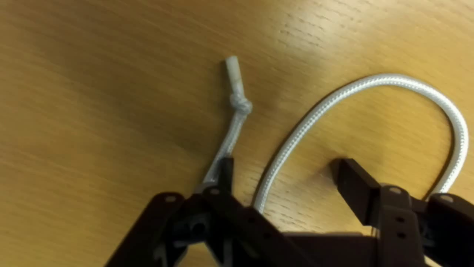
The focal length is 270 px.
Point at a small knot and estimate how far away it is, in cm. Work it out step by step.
Position in the image: (241, 103)
Edge pixels: (231, 95), (250, 112)
Apparent span = √((250 − 231)² + (112 − 95)²) = 25 px
Physical span ≈ 1.5 cm
Depth = focal length × physical span / apparent span = 270 × 1.5 / 25 = 16.2 cm
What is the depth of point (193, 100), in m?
0.156
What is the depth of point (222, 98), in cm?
15.6
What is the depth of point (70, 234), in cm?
17.4
